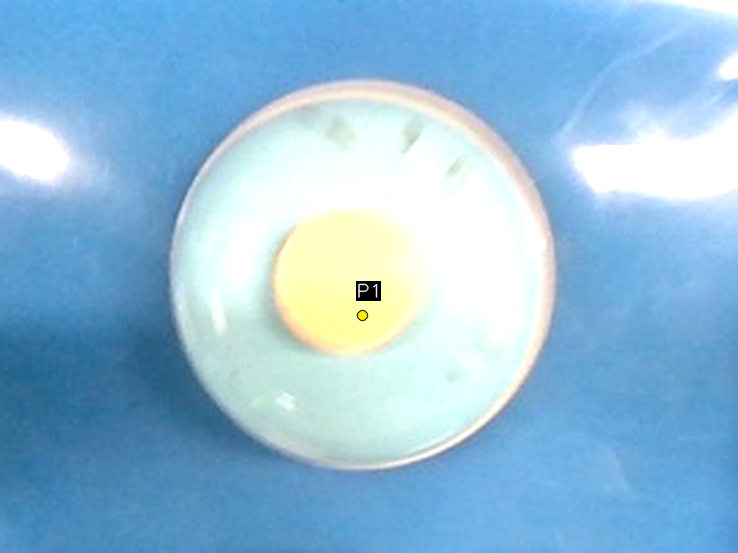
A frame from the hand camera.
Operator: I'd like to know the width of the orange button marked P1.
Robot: 0.02m
